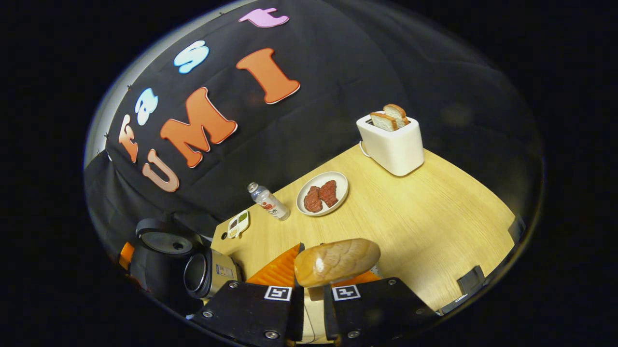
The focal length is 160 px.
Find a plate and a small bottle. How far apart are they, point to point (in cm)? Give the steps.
Plate: pixel (331, 175), depth: about 58.8 cm
Small bottle: pixel (262, 196), depth: about 49.3 cm
Gap across the image: about 25.0 cm
Depth gap = 58.8 - 49.3 = 9.5 cm
Distance = sqrt(gap across the image^2 + depth gap^2) = sqrt(25.0^2 + 9.5^2) = 26.7 cm
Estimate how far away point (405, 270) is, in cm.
22.1
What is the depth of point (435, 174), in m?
0.349
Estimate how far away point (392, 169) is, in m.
0.418
